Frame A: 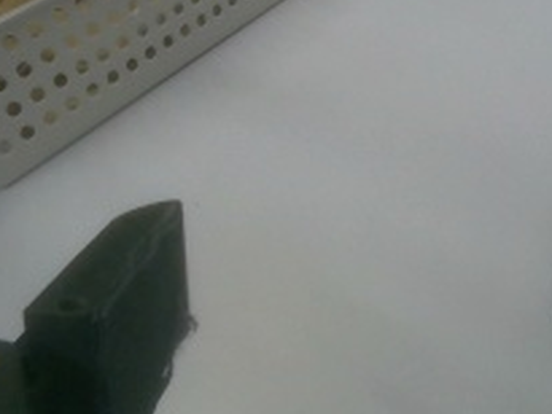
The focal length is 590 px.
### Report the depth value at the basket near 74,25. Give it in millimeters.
325

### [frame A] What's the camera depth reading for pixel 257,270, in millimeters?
252

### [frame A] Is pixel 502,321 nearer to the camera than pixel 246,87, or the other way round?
pixel 502,321

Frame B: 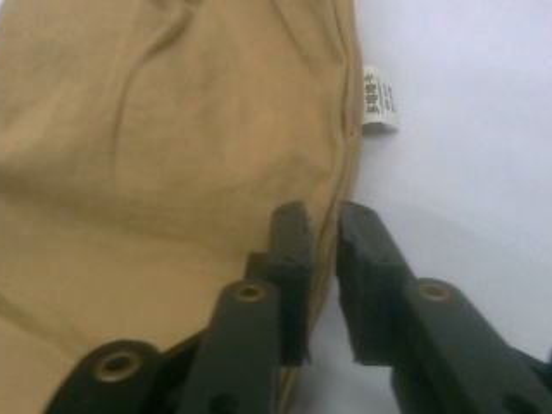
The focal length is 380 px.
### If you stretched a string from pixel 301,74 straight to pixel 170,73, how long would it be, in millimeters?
45

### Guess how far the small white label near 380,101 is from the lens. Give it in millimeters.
143

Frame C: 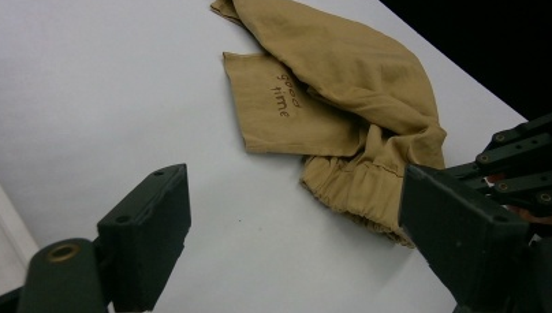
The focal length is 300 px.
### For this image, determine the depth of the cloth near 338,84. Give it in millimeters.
280

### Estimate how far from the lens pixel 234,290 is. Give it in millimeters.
196

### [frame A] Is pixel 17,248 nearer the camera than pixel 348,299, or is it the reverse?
pixel 348,299

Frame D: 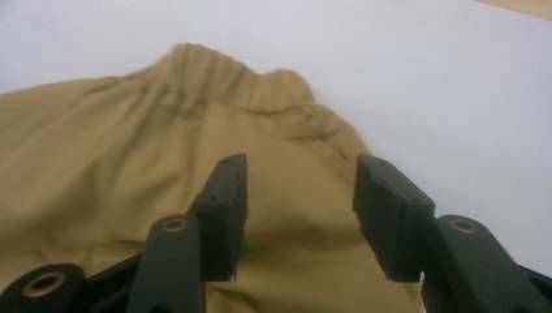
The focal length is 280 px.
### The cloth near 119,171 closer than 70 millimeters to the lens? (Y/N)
N.

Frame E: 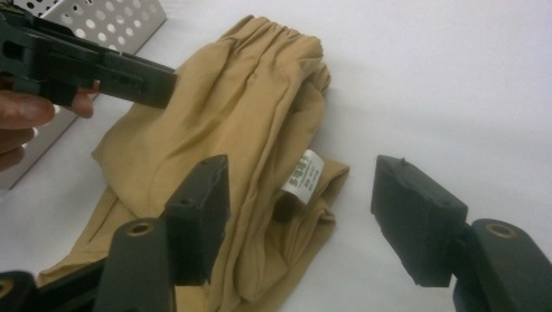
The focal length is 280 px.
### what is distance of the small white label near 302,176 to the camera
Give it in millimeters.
150

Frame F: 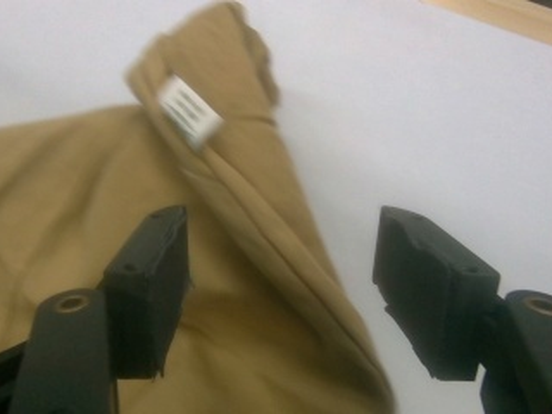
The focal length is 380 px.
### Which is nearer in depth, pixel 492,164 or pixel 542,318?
pixel 542,318

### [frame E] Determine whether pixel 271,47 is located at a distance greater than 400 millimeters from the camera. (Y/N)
N.

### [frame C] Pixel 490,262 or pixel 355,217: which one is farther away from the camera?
pixel 355,217

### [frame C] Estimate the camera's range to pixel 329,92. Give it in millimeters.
283

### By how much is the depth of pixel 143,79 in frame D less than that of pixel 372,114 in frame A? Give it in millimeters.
103

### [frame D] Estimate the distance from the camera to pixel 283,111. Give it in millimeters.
209

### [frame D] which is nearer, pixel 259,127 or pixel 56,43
pixel 259,127

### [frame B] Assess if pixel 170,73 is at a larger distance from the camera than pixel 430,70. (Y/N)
N.

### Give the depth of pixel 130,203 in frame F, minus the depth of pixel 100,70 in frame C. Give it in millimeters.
-65

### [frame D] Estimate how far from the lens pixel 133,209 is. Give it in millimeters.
172

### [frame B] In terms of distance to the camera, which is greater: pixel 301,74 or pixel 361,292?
pixel 301,74

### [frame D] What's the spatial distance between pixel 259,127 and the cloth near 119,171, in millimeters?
97

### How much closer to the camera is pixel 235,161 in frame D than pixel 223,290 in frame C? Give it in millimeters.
91

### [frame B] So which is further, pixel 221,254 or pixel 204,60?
pixel 204,60

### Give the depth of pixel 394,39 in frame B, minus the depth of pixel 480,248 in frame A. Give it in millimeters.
-73

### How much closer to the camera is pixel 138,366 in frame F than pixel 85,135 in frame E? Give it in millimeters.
214

